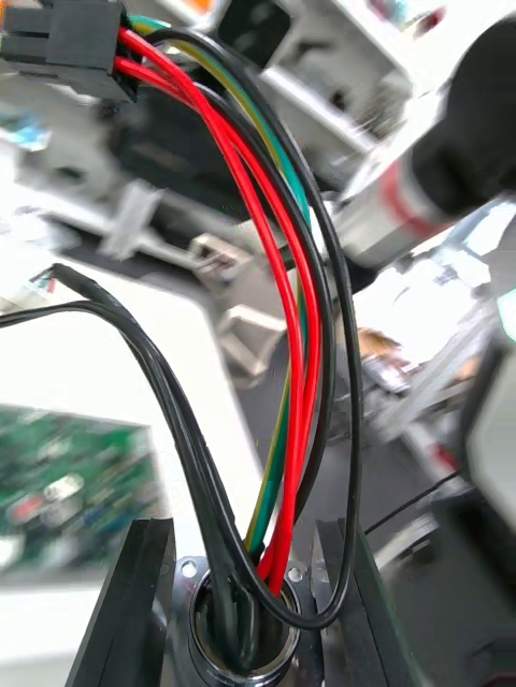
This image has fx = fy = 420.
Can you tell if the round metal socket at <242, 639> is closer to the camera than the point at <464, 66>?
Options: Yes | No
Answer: Yes
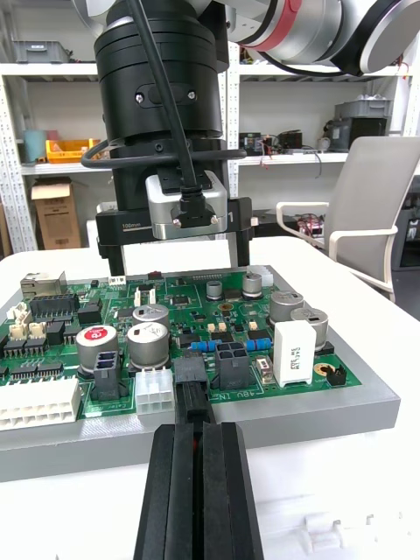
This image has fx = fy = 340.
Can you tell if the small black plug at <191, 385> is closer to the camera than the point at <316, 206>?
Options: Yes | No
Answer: Yes
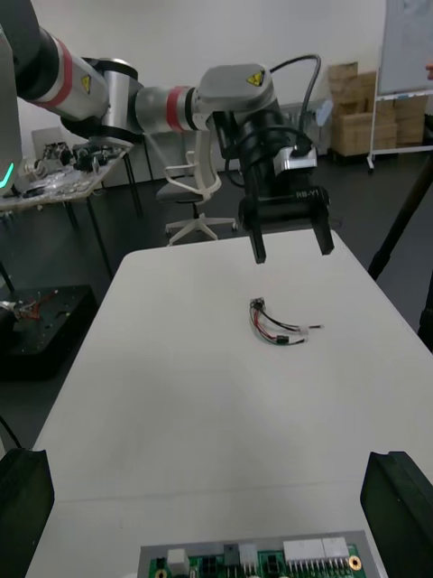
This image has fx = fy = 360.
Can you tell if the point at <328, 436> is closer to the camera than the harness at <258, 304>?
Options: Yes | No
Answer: Yes
